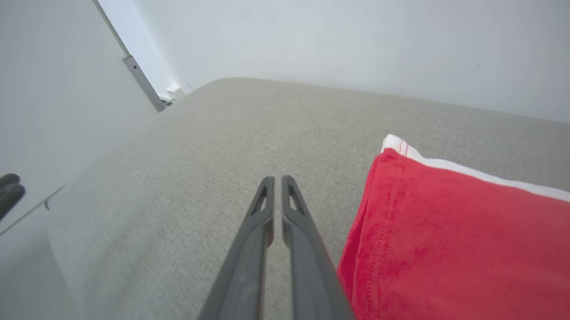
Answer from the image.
the garment @ (445, 231) observed depth: 13 centimeters
the spot at pixel (414, 226) depth from viewpoint: 13 centimeters
the garment @ (445, 231) → the spot at pixel (426, 18) length: 43 centimeters
